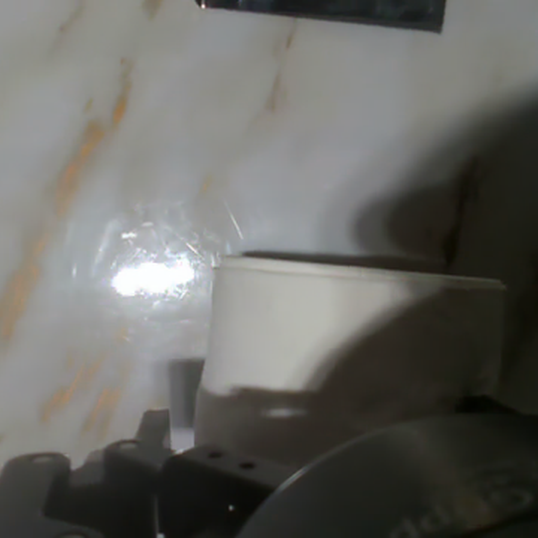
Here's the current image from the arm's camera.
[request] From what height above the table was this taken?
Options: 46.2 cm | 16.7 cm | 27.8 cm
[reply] 27.8 cm
